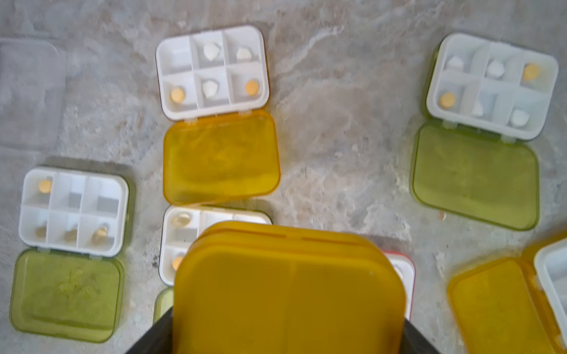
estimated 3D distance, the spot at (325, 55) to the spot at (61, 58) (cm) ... 25.6
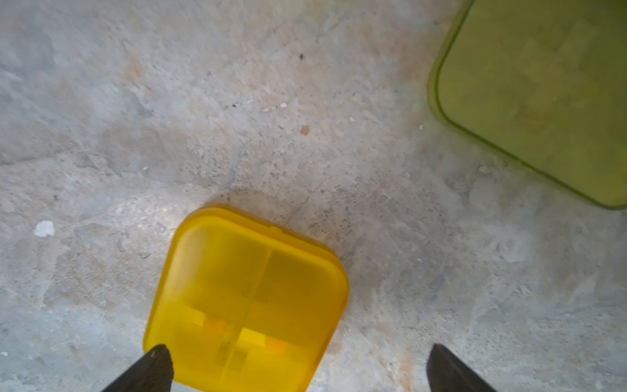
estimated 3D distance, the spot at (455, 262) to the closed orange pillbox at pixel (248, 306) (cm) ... 9.5
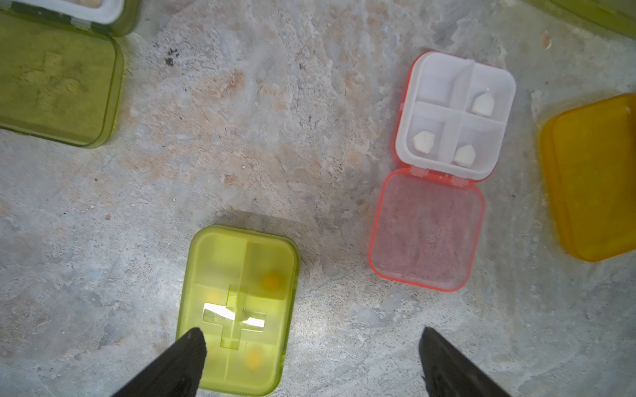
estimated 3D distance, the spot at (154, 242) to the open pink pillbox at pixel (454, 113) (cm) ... 22.1
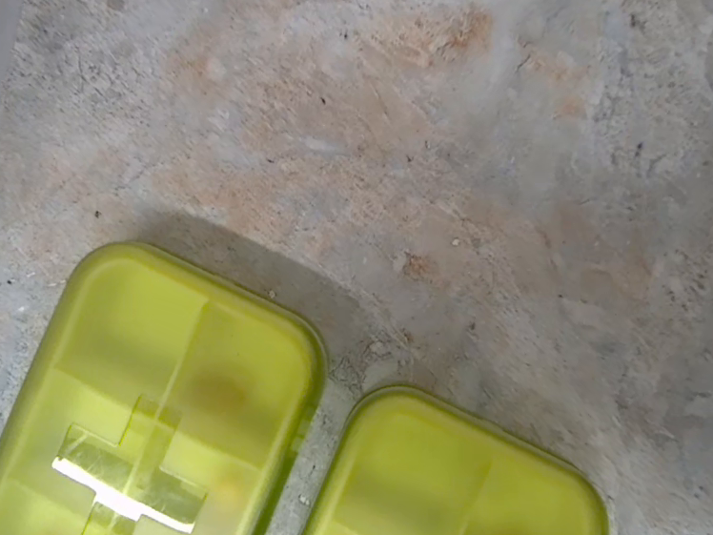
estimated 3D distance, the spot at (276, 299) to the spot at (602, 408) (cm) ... 9.5
